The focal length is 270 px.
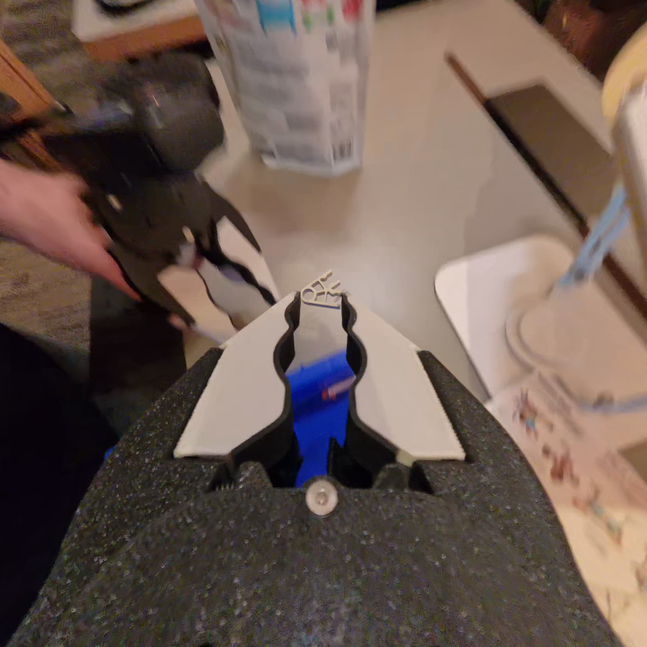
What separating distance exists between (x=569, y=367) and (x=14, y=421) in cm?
49.8

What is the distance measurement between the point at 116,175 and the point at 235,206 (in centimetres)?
25.4

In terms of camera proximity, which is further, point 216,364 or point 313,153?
point 313,153

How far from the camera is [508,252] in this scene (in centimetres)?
32.9

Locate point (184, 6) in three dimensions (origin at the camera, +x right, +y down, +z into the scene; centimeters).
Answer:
(-23.2, -52.8, 45.2)

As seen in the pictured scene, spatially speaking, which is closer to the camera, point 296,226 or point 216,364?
point 216,364

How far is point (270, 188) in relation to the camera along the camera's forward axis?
394mm

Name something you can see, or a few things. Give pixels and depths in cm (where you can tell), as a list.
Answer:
- white printed carton [298,87]: 29.1 cm
- white tray [490,280]: 31.9 cm
- clear container [577,314]
- blue plastic bin [314,395]: 28.5 cm
- dark flat slab [546,140]: 38.7 cm

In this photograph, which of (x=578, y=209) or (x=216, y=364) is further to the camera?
(x=578, y=209)

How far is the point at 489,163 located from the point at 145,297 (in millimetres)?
454

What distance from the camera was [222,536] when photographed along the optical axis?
46mm

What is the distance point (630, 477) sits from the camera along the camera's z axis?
0.809 feet

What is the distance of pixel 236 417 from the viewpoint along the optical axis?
71 mm

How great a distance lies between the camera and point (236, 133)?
437mm

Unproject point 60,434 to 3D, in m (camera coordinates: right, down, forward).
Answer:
(-0.239, 0.100, 0.246)

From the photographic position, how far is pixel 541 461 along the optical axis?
25.0 cm

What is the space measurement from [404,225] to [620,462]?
1.067ft

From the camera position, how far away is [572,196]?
353mm
